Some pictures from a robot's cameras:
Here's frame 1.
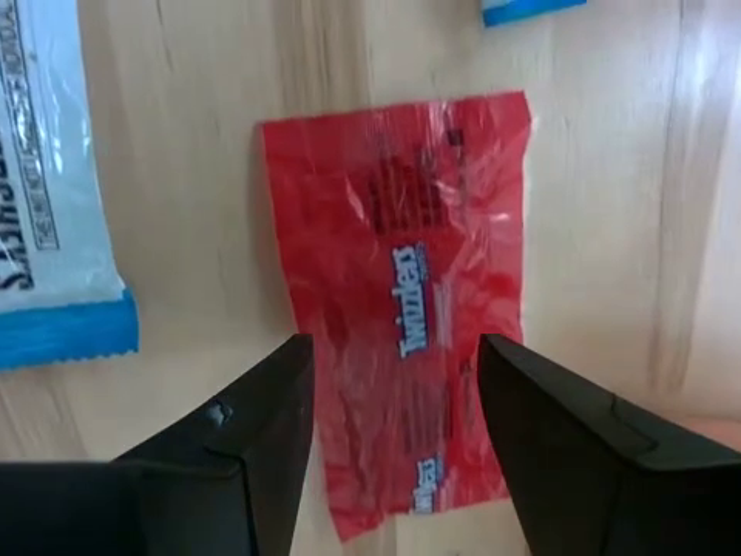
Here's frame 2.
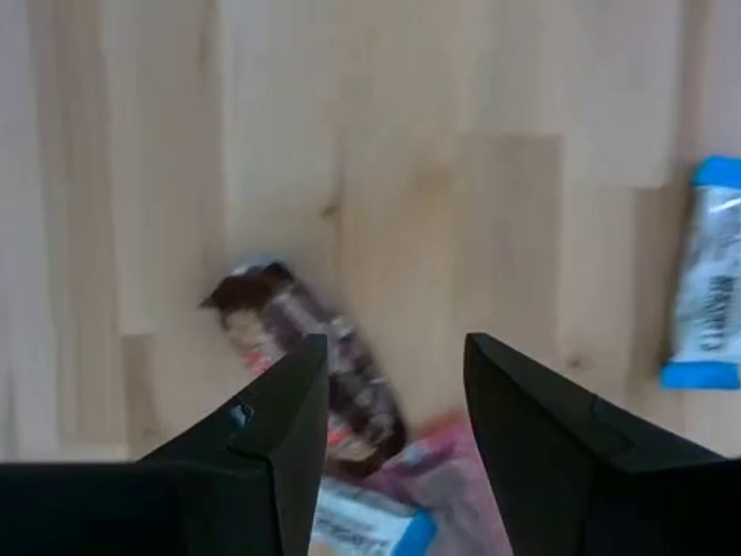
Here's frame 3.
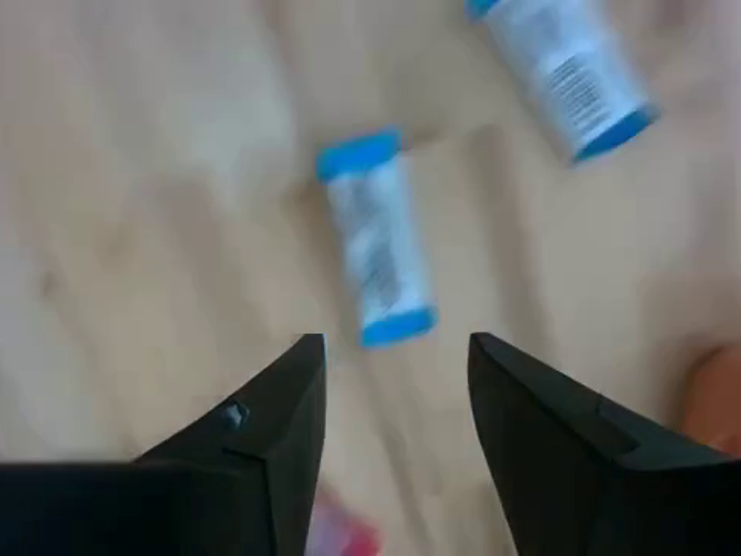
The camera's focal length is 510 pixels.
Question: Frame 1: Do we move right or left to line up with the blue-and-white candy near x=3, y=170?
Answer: I'd say left.

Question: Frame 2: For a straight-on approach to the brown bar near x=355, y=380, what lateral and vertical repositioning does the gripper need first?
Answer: Slide 0.5 inches left and 2.1 inches down.

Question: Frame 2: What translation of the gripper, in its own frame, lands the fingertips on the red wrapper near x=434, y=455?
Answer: It needs 0.8 inches right, 3.5 inches down and 3.0 inches forward.

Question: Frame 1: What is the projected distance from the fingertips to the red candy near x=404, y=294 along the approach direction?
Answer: Around 0.5 inches to go.

